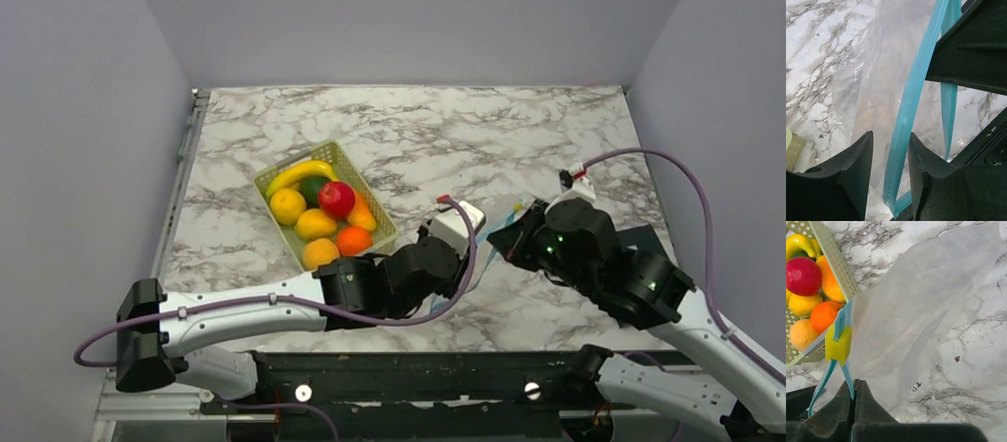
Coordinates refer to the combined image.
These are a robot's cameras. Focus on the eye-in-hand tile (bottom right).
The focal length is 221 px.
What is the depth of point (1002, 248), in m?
0.313
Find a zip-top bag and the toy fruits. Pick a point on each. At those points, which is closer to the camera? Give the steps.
Zip-top bag: pixel (926, 316), depth ≈ 37.4 cm
Toy fruits: pixel (801, 276), depth ≈ 41.3 cm
Compare the depths: 37.4 < 41.3
Closer: zip-top bag
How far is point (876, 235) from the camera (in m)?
0.441
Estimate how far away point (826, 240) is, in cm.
45.2
